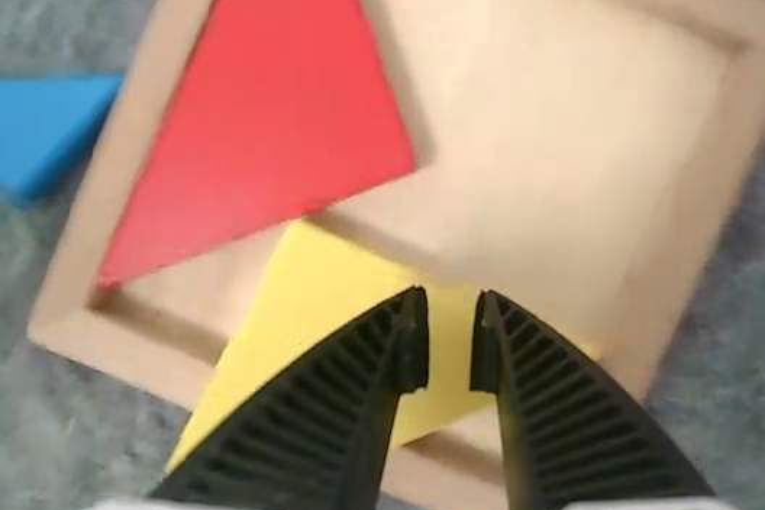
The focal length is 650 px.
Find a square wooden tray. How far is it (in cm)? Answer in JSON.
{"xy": [590, 83], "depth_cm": 14.0}
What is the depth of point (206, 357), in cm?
13.7
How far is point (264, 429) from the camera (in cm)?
8.7
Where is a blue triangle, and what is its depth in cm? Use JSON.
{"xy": [52, 118], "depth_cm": 13.0}
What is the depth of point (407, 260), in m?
0.140
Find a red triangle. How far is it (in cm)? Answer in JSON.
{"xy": [281, 125], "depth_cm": 13.1}
